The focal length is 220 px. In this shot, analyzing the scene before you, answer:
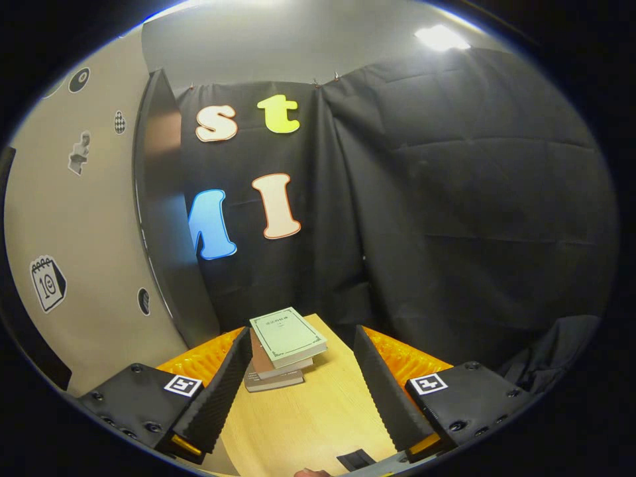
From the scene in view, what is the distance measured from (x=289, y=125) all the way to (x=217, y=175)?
0.416 metres

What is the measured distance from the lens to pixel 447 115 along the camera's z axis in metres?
0.475

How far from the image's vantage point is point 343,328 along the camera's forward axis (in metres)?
0.910

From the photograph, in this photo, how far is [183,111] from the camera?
608mm

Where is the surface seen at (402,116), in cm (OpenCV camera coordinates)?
(31.1, -49.4, 59.6)

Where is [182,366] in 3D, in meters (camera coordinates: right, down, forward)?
(-0.069, 0.076, 0.074)

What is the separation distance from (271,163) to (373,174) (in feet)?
1.342

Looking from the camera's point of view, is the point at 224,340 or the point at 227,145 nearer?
the point at 224,340

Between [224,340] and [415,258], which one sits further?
[415,258]

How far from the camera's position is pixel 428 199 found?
61.0cm

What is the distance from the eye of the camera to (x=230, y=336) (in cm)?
12.1

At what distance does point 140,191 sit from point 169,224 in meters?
0.139

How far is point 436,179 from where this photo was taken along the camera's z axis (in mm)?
572

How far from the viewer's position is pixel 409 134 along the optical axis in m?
0.600

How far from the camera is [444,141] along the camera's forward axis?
515mm

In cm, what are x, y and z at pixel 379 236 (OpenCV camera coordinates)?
(22.9, -0.8, 76.6)

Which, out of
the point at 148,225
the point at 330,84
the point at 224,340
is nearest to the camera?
the point at 224,340

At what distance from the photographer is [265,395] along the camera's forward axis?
38.5 centimetres

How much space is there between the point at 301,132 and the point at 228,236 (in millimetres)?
612

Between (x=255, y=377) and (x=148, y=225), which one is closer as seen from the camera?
(x=148, y=225)

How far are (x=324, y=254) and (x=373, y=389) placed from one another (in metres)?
0.797

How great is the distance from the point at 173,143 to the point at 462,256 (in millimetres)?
907

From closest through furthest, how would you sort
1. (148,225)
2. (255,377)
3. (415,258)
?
(148,225), (255,377), (415,258)
